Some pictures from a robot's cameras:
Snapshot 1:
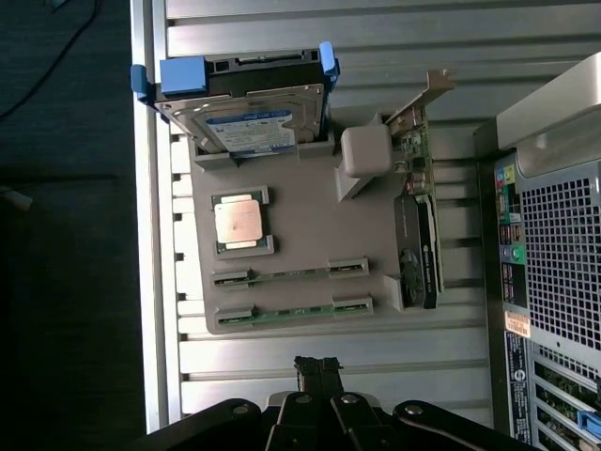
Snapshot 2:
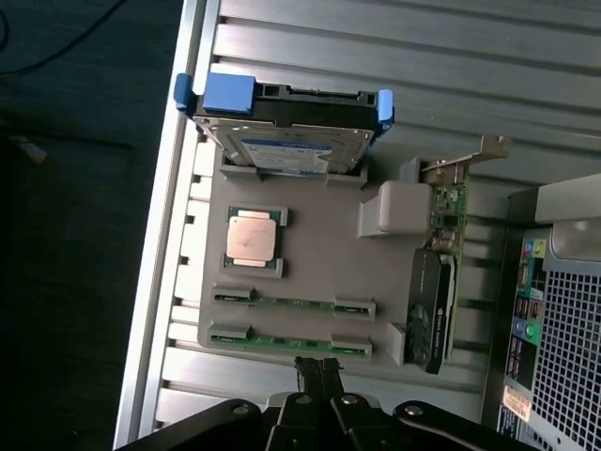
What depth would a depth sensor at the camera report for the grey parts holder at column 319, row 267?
~34.5 centimetres
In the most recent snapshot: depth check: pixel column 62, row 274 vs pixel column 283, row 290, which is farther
Pixel column 62, row 274
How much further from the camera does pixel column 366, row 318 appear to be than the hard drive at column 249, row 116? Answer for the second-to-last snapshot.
~11.1 centimetres
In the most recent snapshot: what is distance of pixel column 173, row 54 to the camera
~125.8 centimetres
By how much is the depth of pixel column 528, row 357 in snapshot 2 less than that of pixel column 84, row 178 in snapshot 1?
95.6 centimetres
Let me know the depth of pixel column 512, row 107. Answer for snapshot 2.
~35.8 centimetres
